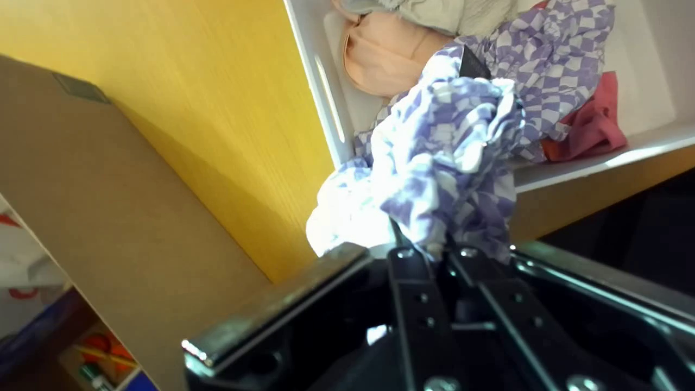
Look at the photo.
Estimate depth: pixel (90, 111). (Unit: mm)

524mm

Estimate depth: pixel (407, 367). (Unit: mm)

73mm

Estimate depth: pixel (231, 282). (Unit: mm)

476mm

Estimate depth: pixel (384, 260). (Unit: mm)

132mm

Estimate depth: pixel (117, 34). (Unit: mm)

598mm

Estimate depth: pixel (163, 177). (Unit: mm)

543mm

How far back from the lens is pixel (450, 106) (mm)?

171mm

